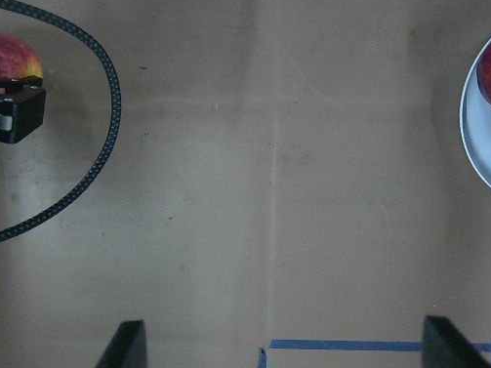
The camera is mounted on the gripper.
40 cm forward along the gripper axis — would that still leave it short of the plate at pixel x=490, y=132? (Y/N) N.
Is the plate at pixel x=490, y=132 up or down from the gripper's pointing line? Up.
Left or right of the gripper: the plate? Right.
